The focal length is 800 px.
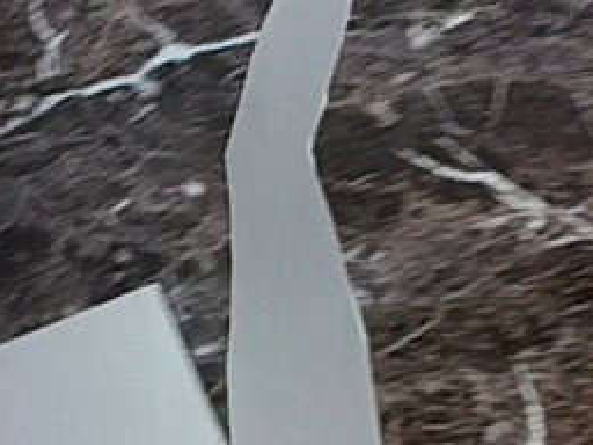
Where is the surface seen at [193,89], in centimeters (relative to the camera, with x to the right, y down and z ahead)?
(-5.4, -6.9, 41.0)

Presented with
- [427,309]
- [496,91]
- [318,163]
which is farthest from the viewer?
[496,91]

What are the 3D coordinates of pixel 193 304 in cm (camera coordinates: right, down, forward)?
(-4.7, 3.7, 35.9)

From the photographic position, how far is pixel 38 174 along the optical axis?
383 mm

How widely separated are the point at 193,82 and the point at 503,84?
0.553 ft

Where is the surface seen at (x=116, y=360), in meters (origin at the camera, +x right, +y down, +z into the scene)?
(-0.080, 0.060, 0.344)

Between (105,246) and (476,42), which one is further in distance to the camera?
(476,42)

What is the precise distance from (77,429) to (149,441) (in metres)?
0.032

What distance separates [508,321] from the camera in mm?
363

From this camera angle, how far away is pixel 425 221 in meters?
0.384

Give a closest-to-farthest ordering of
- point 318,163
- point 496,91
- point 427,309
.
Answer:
point 427,309 < point 318,163 < point 496,91

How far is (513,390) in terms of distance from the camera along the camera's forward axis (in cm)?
34.8

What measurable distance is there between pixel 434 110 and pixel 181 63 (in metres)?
0.136

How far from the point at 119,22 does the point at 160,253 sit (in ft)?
0.471

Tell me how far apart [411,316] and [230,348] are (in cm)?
8.4

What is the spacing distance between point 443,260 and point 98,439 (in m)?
0.180

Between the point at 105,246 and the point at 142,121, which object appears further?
the point at 142,121

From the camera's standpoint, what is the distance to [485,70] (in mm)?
429

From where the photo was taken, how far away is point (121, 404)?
335 mm

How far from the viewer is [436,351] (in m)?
0.355

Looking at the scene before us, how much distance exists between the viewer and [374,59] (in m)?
0.426

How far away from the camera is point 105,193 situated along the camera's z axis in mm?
381

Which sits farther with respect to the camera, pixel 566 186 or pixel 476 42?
pixel 476 42
